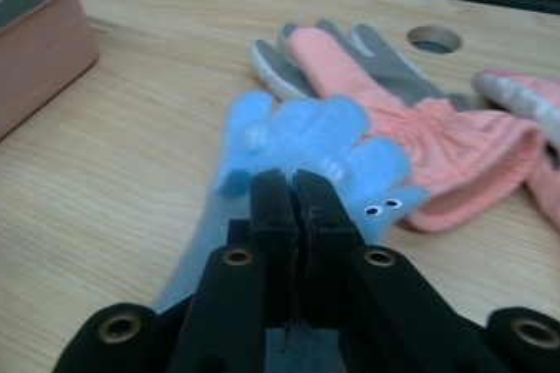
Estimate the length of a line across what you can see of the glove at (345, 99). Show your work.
Real size ≈ 21.0 cm
Endpoints: (252, 45), (507, 194)
Size in the image = √((507 - 252)² + (194 - 45)²) = 295 px
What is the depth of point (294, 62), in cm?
28.6
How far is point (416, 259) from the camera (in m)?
0.21
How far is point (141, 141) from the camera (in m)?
0.28
